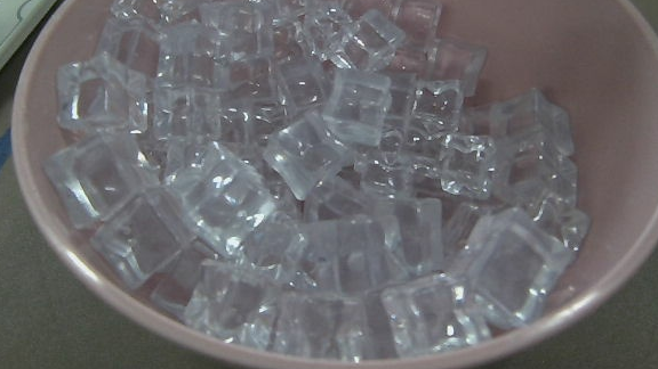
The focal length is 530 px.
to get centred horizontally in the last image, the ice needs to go right.
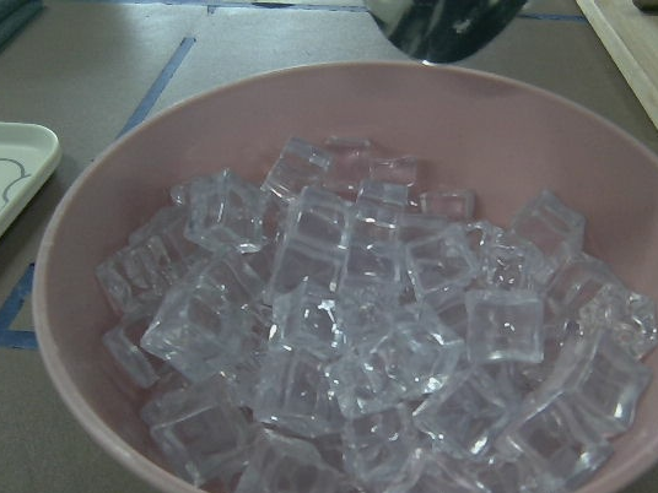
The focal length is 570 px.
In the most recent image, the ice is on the right.
